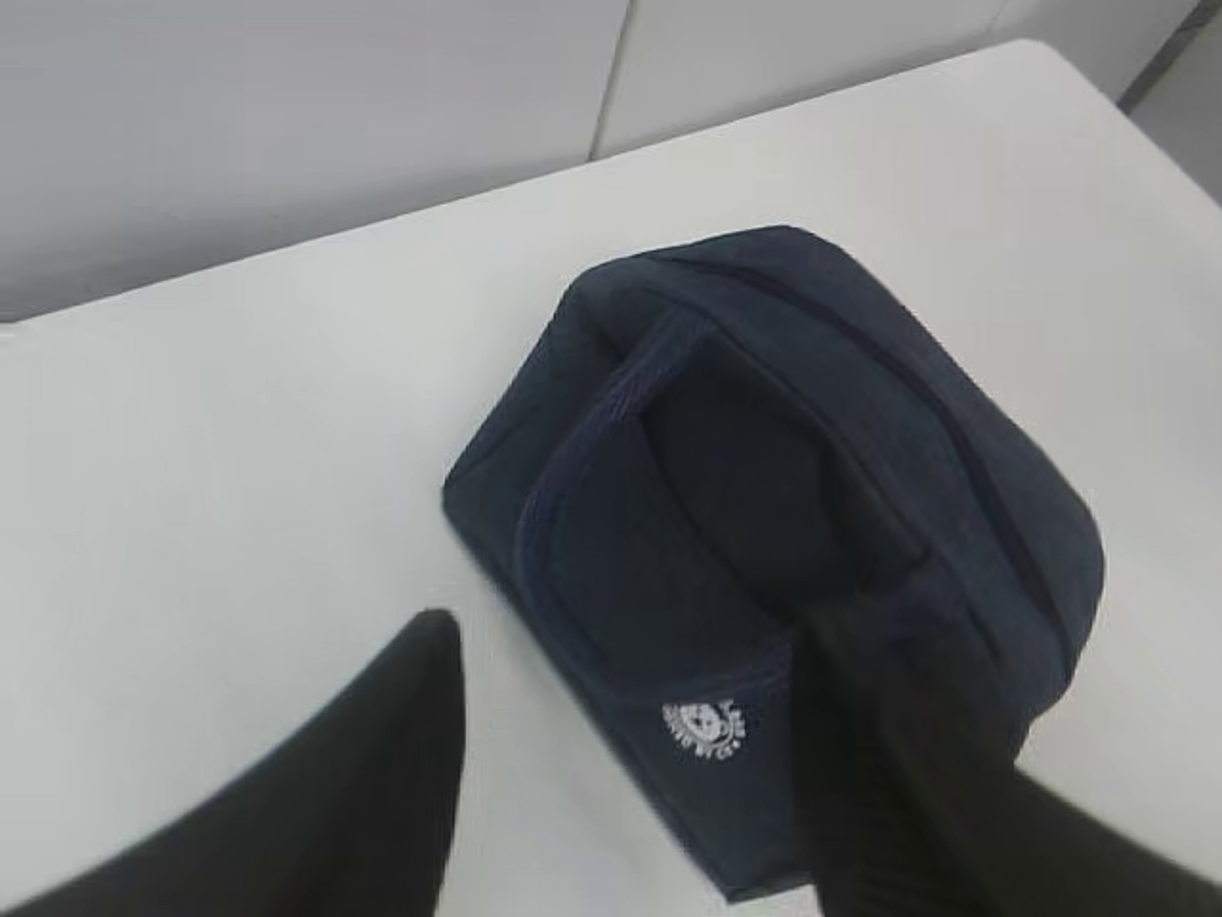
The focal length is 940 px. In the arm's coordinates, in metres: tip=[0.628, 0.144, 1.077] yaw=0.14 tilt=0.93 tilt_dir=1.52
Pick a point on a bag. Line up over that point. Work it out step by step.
Bag: pixel (783, 554)
Where the gripper would land: (417, 892)
Offset right in the image ~ 0.093 m
Offset up in the image ~ 0.088 m
Image right, in the arm's axes = (cos(yaw), sin(yaw)) = (cos(0.14), sin(0.14)) = (0.990, 0.140)
Image up, in the arm's axes = (-sin(yaw), cos(yaw)) = (-0.140, 0.990)
Move = offset right * image right + offset up * image up = 0.093 * (0.990, 0.140) + 0.088 * (-0.140, 0.990) = (0.080, 0.100) m
Goal = tip + move = (0.628, 0.144) + (0.080, 0.100) = (0.708, 0.244) m
Length of the move = sqrt(0.080**2 + 0.100**2) = 0.128 m
Lined up before the move (within 0.02 m)? 0.128 >= 0.02, so no
